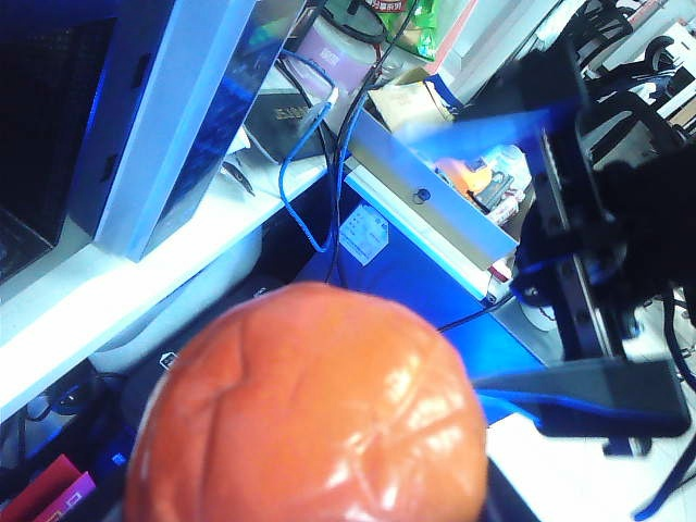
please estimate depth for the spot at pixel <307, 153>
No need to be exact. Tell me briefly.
Measured from the camera, the spot at pixel <307, 153> is 63 centimeters away.
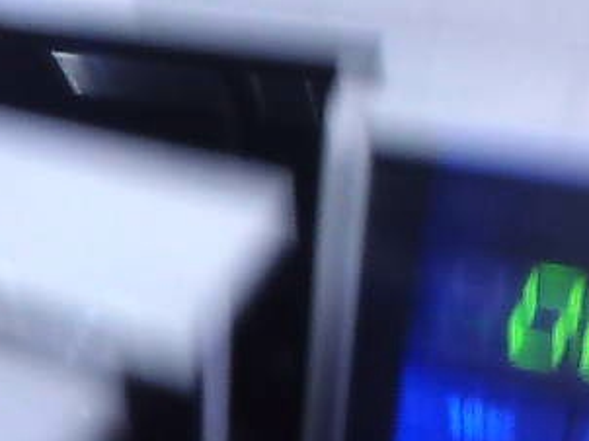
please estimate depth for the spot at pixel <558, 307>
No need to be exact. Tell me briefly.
Measured from the camera, the spot at pixel <558, 307> is 14 centimeters away.
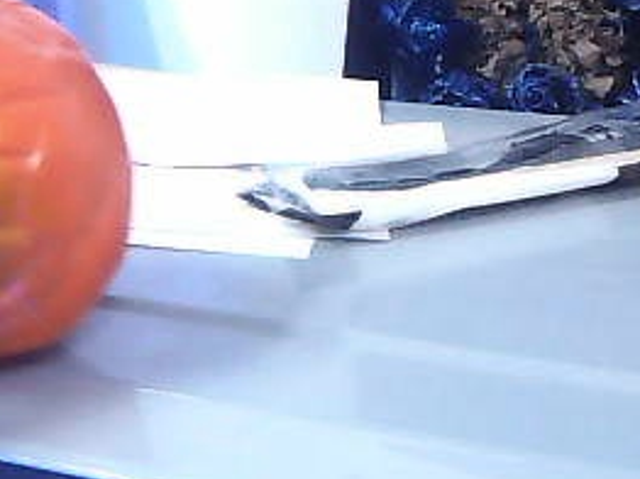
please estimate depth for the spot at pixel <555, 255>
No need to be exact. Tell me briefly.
Measured from the camera, the spot at pixel <555, 255> is 31 centimeters away.
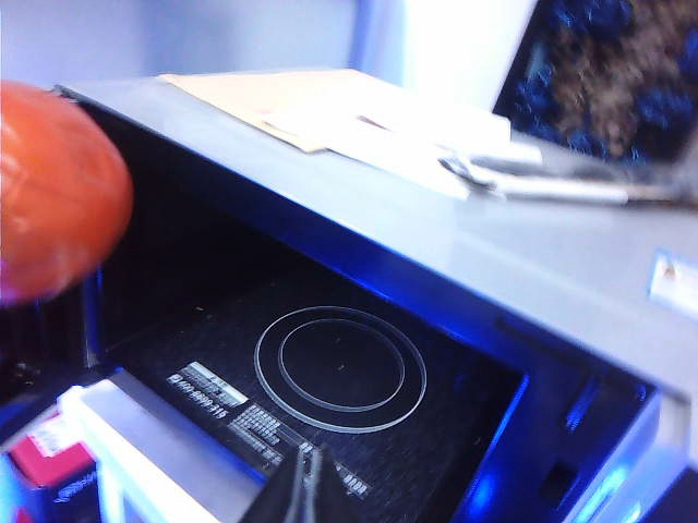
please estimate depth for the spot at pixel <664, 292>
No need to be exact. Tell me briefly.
Measured from the camera, the spot at pixel <664, 292> is 23 centimeters away.
